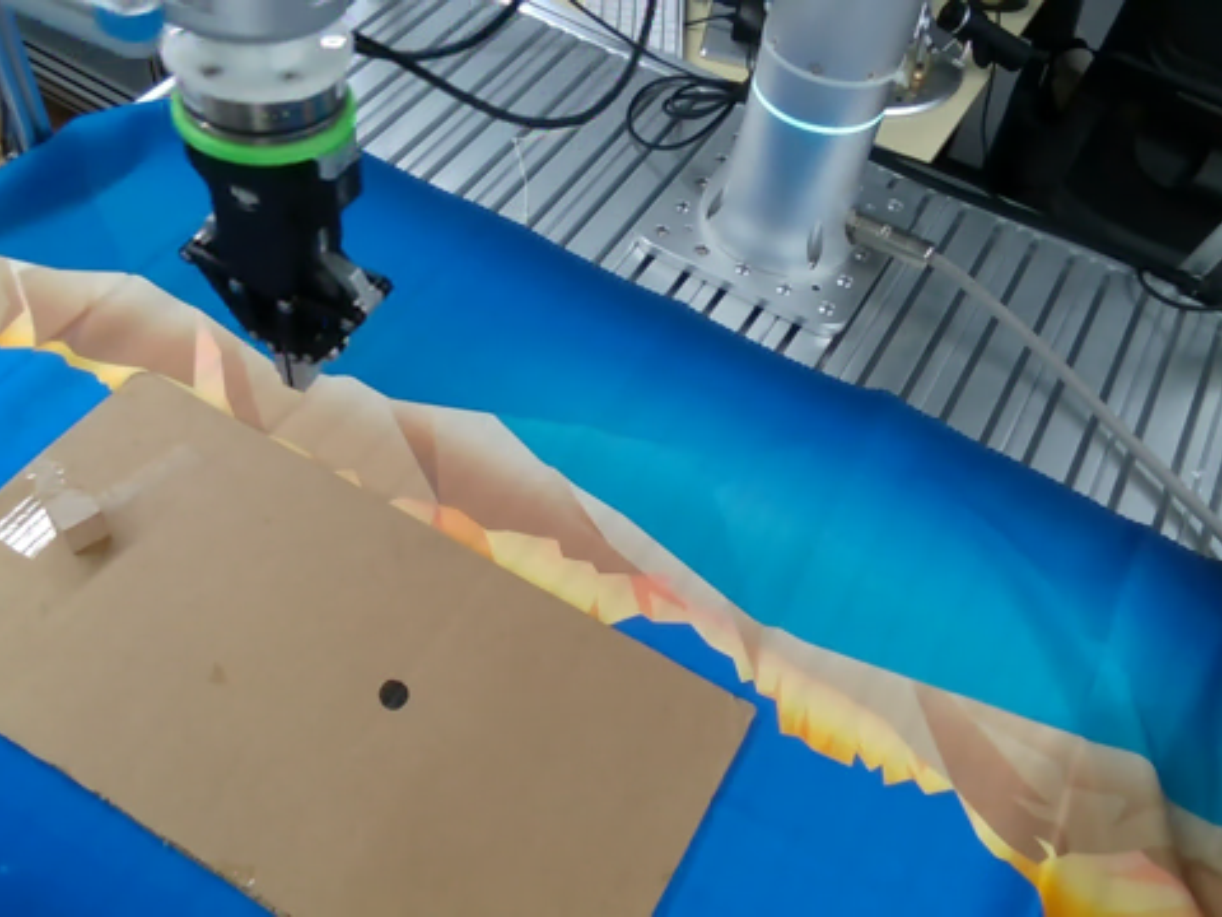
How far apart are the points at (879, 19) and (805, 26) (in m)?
0.060
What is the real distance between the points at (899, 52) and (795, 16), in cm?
9.5
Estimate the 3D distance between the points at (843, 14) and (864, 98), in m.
0.084
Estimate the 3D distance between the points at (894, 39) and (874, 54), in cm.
2.0
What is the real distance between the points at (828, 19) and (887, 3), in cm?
4.7
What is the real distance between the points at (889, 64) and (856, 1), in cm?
7.5
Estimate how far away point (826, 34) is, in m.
0.949
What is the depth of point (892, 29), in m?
0.945
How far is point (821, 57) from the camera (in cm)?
96.4
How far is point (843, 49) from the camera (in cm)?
95.4
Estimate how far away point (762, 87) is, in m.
1.033
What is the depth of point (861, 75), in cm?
97.3
